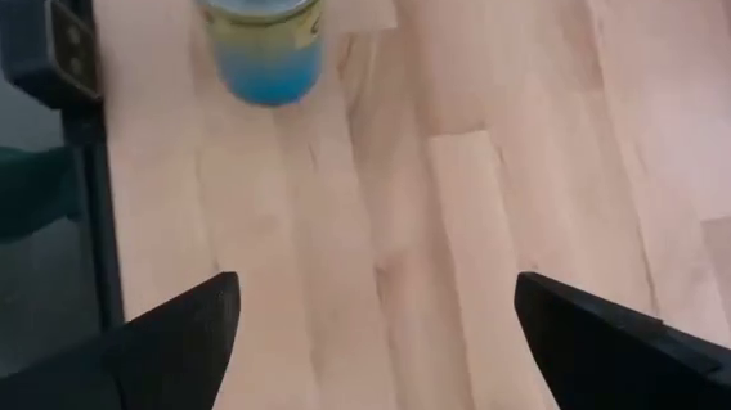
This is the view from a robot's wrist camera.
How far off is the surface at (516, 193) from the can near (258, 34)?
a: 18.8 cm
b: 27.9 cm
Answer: a
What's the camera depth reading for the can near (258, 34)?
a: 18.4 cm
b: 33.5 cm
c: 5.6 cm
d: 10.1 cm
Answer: a
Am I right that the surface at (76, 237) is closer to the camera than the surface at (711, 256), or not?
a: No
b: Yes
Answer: b
